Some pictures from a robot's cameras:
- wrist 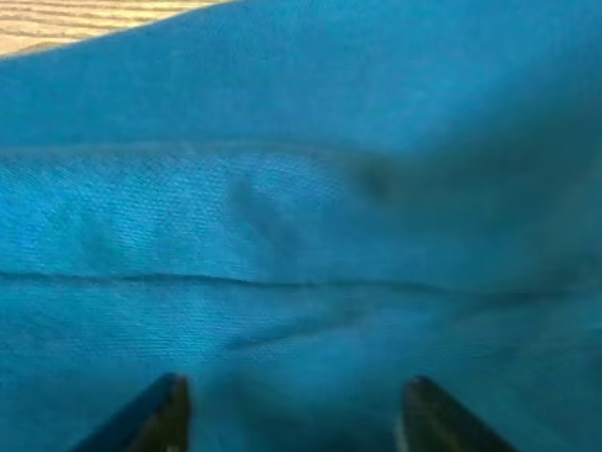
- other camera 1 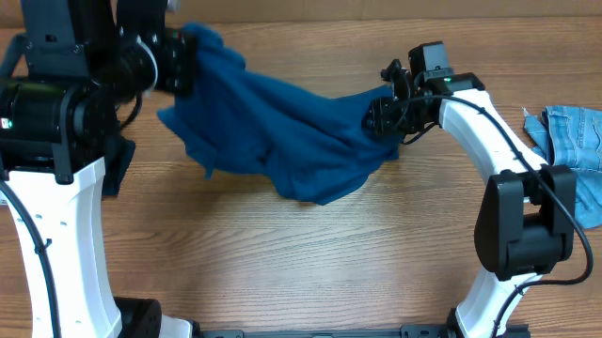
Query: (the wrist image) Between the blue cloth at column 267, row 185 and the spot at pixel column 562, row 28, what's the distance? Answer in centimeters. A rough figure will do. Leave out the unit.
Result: 10
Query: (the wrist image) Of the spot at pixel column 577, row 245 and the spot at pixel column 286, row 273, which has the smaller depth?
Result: spot at pixel column 577, row 245
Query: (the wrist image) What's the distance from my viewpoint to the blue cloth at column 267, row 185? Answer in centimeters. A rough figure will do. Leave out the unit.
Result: 16
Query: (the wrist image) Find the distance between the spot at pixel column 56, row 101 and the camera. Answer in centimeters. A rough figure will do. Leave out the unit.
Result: 20
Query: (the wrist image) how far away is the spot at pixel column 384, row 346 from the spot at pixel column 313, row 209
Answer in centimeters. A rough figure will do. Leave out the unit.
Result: 5
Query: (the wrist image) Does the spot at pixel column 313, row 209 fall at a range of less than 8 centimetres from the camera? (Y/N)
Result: N
